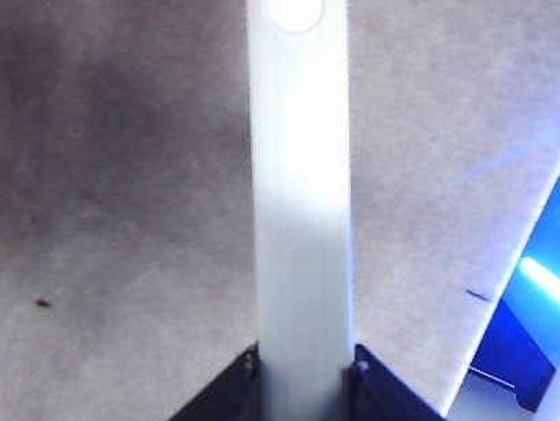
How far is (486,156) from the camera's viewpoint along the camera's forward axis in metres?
0.218

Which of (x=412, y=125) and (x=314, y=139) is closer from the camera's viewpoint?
(x=314, y=139)

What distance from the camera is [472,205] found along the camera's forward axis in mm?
219

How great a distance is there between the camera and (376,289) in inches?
8.81

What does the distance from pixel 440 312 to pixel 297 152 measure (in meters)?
0.134

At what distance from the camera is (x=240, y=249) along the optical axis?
0.746ft

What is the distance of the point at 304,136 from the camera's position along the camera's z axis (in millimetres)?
109

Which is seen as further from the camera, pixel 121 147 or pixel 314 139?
pixel 121 147

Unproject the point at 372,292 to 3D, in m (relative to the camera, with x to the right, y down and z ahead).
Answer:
(0.033, 0.030, 0.224)

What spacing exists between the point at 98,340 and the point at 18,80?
0.322 ft

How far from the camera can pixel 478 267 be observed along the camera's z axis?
22.0cm

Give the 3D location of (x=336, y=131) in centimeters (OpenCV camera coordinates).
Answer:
(1.0, -1.4, 10.9)

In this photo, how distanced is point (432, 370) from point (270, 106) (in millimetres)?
149

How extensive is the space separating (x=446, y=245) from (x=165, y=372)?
11.3 centimetres

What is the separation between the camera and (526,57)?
0.704ft

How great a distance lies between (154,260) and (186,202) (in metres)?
0.024

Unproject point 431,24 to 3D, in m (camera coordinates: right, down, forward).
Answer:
(0.052, -0.064, 0.217)

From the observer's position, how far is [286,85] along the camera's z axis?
10.9cm

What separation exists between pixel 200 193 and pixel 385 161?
6.8 centimetres

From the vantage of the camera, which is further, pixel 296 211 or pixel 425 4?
pixel 425 4

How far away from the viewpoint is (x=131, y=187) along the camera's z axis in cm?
22.9
